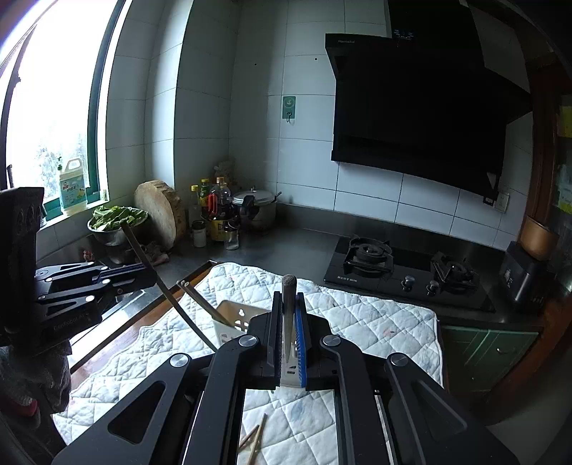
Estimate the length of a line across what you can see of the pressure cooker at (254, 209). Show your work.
True span ≈ 20.6 cm
Edges: (250, 230), (258, 189)
Apparent span = √((258 − 250)² + (230 − 189)²) = 42 px
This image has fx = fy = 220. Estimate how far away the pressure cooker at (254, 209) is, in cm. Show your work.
Depth = focal length × true span ÷ apparent span = 220 × 20.6 ÷ 42 = 107.9 cm
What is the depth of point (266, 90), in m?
0.976
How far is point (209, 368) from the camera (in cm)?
6.8
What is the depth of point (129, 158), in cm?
82.5
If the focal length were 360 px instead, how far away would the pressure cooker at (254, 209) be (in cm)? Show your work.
Depth = focal length × true span ÷ apparent span = 360 × 20.6 ÷ 42 = 176.6 cm
